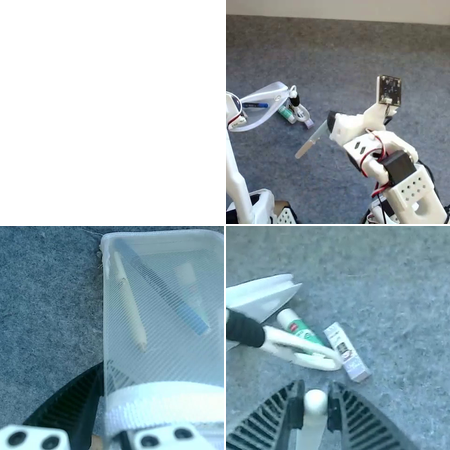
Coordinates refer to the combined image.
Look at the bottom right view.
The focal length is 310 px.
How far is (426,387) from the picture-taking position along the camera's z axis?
253 mm

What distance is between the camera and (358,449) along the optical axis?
91 mm

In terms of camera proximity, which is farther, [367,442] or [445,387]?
[445,387]

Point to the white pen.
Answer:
(309, 429)

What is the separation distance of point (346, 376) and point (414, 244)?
145 millimetres

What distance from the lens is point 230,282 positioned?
1.377 feet

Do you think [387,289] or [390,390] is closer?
[390,390]

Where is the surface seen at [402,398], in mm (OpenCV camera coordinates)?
(54, 51, 260)

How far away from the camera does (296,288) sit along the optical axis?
334 mm

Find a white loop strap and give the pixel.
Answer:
(304, 357)

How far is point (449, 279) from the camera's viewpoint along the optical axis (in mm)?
275

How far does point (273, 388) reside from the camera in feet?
1.073

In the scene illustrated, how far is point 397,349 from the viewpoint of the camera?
276 millimetres

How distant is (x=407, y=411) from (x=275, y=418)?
172mm

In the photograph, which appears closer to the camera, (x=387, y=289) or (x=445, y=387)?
(x=445, y=387)

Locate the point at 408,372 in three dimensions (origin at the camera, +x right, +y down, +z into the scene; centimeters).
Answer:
(6.0, 2.9, 26.5)

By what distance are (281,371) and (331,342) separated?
7.2 cm

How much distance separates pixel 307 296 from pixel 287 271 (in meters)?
0.052

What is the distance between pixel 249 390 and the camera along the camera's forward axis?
34.3 centimetres
